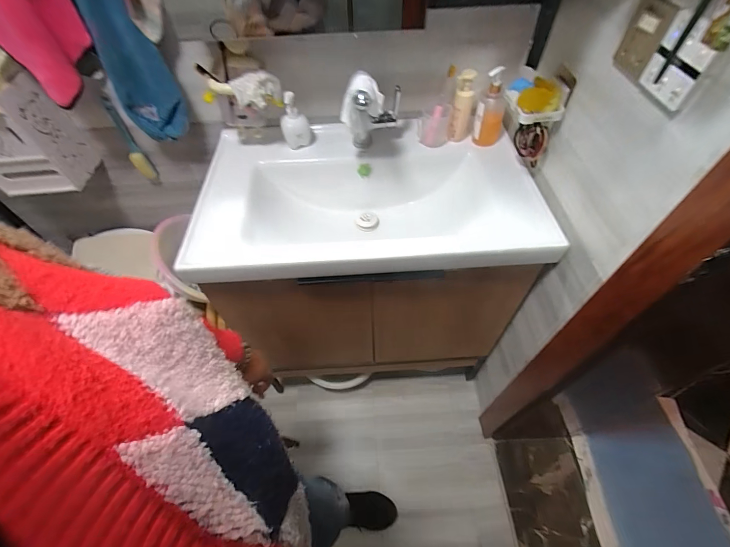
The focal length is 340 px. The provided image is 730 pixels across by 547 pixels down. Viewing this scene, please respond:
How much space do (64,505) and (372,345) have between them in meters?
0.926

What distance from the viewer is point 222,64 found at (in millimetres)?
816

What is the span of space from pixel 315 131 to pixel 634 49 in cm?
71.9

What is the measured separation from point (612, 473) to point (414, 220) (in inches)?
43.28

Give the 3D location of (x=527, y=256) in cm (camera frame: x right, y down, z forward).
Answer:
(33.6, -3.5, 70.2)

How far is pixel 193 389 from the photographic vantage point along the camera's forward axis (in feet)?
0.819

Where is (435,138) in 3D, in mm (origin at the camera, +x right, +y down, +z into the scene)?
(198, -379, 953)

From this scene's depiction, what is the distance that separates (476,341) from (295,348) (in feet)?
1.846

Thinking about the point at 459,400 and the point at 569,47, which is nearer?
the point at 569,47

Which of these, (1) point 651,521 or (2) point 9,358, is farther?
(1) point 651,521

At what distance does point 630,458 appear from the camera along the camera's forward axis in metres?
1.169

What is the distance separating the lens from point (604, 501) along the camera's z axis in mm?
1118

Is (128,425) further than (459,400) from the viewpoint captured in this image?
No

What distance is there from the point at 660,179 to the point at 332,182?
0.723m

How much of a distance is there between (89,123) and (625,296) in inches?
52.98

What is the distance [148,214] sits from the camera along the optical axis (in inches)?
47.92

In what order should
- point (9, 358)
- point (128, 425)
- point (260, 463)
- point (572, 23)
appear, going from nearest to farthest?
point (9, 358) < point (128, 425) < point (260, 463) < point (572, 23)

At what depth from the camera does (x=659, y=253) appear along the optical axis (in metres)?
0.460

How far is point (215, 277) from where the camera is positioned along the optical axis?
704 mm

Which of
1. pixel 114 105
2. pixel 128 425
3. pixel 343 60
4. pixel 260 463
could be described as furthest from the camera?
pixel 114 105

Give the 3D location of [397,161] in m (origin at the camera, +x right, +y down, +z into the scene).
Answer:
(0.090, -0.314, 0.952)

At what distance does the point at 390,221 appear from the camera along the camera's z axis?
1.043 metres

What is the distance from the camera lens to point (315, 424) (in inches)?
51.64
